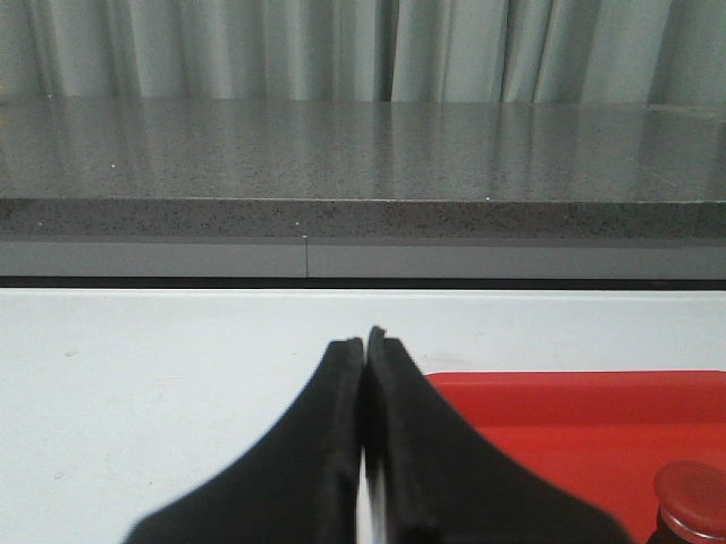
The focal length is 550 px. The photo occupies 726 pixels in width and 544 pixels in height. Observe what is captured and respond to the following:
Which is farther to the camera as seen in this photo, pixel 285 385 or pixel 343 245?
pixel 343 245

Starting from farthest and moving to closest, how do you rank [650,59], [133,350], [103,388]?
[650,59] > [133,350] > [103,388]

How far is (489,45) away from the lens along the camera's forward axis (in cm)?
106.2

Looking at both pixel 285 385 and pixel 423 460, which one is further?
pixel 285 385

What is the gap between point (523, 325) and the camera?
506 mm

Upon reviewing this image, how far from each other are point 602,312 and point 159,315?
16.30 inches

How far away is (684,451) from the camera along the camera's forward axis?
1.187 ft

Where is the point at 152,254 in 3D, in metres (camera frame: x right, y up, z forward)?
(-0.209, -0.007, 0.551)

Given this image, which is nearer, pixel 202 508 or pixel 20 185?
pixel 202 508

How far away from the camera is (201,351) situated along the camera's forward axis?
1.507 feet

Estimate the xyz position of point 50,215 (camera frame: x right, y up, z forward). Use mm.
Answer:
(-295, 29, 527)

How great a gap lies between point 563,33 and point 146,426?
1012mm

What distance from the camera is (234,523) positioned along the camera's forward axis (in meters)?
0.06

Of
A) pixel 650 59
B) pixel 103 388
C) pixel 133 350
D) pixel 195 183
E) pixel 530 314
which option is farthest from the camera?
pixel 650 59

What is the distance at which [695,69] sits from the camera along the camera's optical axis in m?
1.12

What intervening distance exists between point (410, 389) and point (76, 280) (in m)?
0.55

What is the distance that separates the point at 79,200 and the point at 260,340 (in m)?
0.22

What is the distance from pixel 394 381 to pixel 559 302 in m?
0.49

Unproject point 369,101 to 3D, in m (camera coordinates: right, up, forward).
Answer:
(0.010, 0.286, 1.093)

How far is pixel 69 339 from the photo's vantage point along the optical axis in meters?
0.47

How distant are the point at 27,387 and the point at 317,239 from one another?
26.6 centimetres

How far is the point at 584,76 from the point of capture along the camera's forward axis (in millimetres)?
1125

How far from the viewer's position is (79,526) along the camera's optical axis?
30.5 centimetres
